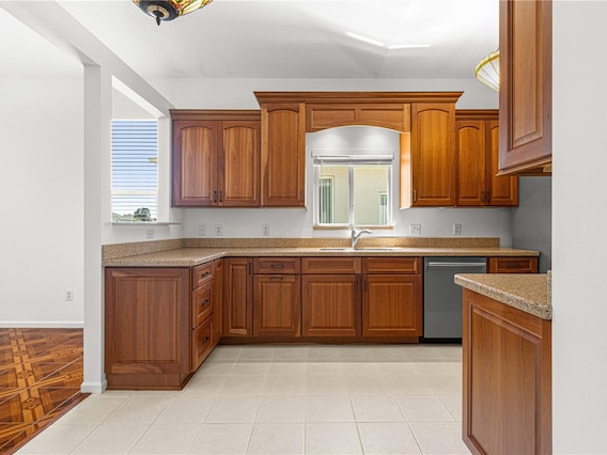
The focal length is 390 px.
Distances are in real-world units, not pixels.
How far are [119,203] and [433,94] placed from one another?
367 cm

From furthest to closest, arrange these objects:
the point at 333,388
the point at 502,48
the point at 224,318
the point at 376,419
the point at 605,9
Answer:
the point at 224,318 → the point at 333,388 → the point at 376,419 → the point at 502,48 → the point at 605,9

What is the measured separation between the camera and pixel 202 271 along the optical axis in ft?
10.0

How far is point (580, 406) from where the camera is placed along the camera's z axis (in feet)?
3.22

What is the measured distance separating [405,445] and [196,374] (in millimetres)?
1707

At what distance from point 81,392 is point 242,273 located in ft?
5.05

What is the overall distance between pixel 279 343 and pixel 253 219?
4.48 feet

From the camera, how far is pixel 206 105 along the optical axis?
14.4 feet

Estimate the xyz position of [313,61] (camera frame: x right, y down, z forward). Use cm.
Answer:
(10, -165, 391)

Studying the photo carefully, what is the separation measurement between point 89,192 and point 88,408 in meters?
1.39

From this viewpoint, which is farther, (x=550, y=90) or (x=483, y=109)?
(x=483, y=109)

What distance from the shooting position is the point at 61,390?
2.74 m

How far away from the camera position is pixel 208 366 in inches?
127

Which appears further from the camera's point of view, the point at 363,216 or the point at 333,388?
the point at 363,216

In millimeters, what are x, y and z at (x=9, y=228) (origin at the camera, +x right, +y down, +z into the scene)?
(-3157, 6, 4314)

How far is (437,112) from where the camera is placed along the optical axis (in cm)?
386

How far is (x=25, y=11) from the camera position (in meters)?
2.12

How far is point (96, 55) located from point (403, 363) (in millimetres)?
3248

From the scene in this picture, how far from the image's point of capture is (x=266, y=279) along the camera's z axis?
3736 mm

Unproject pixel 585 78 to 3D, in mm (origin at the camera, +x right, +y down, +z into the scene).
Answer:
(695, -368, 956)

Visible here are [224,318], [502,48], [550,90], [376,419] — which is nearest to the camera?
[550,90]

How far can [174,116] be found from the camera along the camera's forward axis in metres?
4.05

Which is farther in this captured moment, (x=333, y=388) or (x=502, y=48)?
(x=333, y=388)
